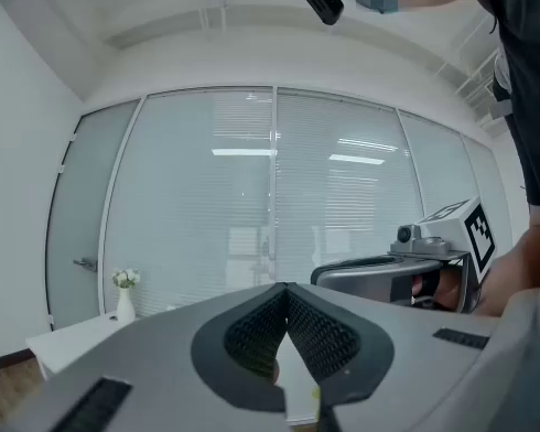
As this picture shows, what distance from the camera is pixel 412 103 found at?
1.046 meters

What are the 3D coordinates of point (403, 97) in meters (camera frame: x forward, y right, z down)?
(1.052, 1.244, -1.102)

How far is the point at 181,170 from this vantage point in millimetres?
948

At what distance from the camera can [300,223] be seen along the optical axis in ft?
2.921

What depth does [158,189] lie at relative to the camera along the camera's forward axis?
0.931m

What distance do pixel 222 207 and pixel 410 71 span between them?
98.70 inches

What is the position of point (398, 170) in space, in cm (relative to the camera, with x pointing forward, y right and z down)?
(94.9, 89.9, -31.2)

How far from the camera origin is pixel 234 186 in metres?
0.932

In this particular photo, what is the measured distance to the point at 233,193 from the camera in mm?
927

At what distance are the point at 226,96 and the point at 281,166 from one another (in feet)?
2.349

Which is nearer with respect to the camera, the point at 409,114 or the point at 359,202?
the point at 359,202

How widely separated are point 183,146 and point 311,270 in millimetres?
1084

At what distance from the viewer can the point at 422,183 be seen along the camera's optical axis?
0.930m

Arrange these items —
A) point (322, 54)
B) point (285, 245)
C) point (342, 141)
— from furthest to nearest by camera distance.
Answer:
point (322, 54), point (342, 141), point (285, 245)

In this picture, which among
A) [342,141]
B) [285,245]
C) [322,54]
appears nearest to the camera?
[285,245]

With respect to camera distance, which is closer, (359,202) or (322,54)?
(359,202)

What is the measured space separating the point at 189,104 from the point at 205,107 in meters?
0.152

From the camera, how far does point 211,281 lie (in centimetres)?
85.9

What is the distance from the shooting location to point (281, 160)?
3.117 feet

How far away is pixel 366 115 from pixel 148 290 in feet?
6.261

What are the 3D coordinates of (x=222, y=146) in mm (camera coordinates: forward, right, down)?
(973, -305, -433)

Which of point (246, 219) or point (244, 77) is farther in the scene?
point (244, 77)

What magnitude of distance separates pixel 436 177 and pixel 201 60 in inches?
89.75
